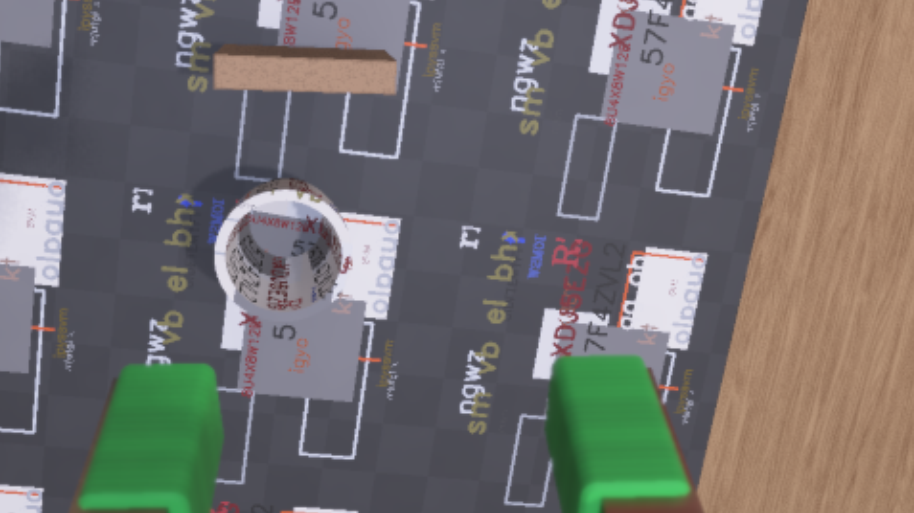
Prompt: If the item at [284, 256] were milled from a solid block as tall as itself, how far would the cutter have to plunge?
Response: 5.8 cm

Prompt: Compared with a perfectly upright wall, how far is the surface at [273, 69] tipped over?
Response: 90 deg

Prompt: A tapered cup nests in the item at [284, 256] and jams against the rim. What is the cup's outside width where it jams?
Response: 5.1 cm

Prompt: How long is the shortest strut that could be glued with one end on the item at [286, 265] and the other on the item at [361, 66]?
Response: 4.2 cm

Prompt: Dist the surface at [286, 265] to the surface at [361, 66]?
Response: 11.9 cm

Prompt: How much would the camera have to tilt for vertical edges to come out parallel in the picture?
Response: 70 deg

